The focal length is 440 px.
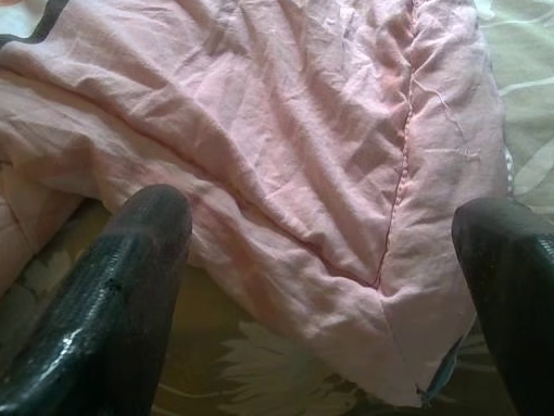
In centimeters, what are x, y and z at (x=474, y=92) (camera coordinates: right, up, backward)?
(9.5, 5.5, -20.2)

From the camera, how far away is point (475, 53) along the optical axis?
0.209 meters

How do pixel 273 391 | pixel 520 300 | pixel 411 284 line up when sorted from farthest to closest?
pixel 273 391 > pixel 411 284 > pixel 520 300

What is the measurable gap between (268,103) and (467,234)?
5.94 inches

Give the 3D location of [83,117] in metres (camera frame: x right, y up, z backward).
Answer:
(-0.091, 0.042, -0.203)

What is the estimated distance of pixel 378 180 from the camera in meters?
0.200

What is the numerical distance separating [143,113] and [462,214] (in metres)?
0.155

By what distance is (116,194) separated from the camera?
0.667ft

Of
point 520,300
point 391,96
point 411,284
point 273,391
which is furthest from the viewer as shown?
point 273,391

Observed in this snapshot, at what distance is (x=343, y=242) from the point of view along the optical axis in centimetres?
19.5

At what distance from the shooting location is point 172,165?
202 millimetres

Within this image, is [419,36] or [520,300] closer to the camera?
[520,300]

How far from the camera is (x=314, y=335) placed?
19.1 centimetres

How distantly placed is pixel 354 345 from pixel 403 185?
75mm

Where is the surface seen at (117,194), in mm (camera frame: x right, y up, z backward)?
(-74, 6, -203)

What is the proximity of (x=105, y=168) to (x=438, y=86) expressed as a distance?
0.163 metres

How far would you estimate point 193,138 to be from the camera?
0.201 m

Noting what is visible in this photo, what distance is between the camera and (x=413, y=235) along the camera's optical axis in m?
0.187

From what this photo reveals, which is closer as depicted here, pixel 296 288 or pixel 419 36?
pixel 296 288

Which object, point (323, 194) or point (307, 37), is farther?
point (307, 37)

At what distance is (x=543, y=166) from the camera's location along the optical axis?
0.206 meters

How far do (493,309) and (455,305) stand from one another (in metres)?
0.110
